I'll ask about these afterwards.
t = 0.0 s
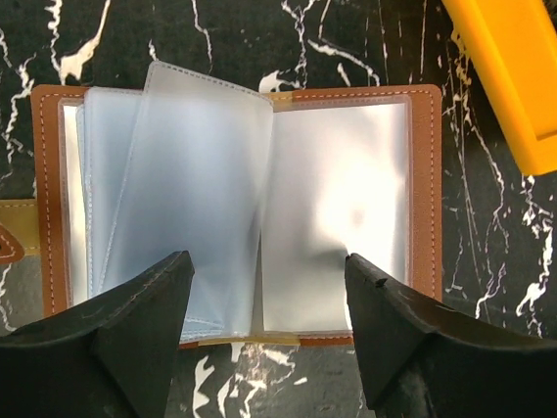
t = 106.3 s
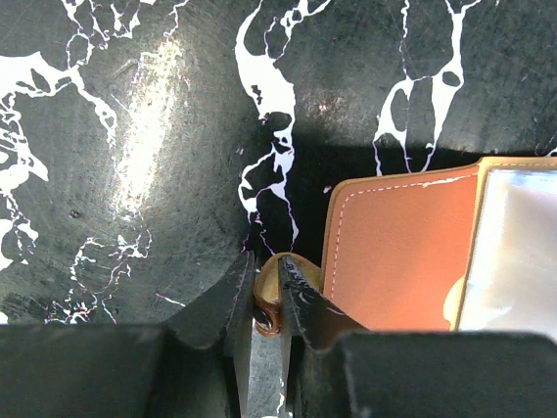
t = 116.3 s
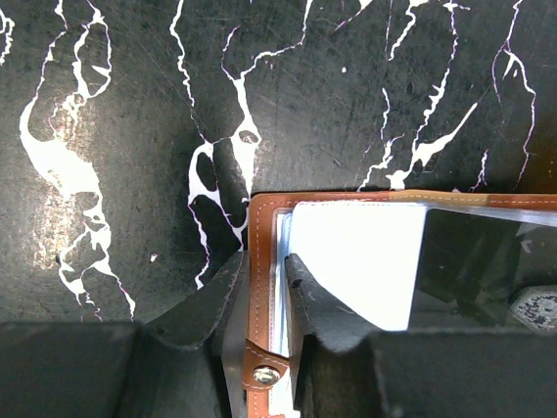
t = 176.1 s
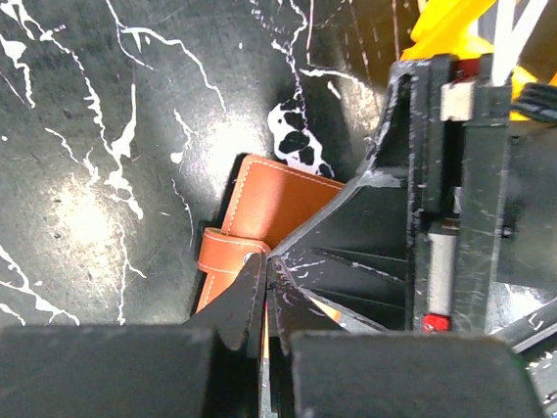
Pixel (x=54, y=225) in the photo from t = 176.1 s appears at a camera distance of 18.1cm.
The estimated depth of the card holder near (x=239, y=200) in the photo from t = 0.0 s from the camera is 14.9cm.
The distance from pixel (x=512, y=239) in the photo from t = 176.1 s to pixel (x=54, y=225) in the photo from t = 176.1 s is 19.0cm.
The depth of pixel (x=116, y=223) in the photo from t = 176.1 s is 18.9cm.
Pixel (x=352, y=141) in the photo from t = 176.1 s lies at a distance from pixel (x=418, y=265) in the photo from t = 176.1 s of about 10.8cm.
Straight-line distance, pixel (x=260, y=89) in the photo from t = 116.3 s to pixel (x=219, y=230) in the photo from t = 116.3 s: 5.4cm.
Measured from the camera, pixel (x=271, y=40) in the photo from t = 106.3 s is 12.5cm away.
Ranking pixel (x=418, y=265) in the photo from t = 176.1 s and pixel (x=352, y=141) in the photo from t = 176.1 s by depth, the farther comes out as pixel (x=352, y=141) in the photo from t = 176.1 s.
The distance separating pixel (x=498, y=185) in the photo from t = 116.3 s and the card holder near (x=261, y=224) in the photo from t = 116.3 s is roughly 11.2cm.
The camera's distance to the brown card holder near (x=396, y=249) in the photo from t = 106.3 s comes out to 13.0cm.
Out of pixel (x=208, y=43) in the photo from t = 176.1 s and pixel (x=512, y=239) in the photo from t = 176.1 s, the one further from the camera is pixel (x=208, y=43) in the photo from t = 176.1 s.
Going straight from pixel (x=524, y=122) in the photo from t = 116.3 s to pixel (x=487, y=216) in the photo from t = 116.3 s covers 4.8cm.
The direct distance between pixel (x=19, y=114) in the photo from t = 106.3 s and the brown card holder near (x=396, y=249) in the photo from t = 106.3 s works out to 13.7cm.
